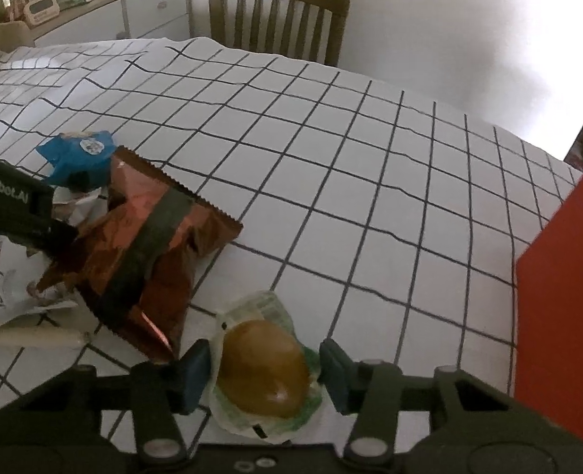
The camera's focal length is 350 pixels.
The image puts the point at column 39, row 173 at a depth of 23.8 centimeters.
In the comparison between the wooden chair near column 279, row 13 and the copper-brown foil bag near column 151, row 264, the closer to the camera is the copper-brown foil bag.
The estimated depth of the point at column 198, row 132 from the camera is 27.8 centimeters.
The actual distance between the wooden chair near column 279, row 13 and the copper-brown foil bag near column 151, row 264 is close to 97.2 centimeters.
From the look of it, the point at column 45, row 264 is 15.1 centimeters from the camera.
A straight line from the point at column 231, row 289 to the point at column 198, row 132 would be 15.4 centimeters long.
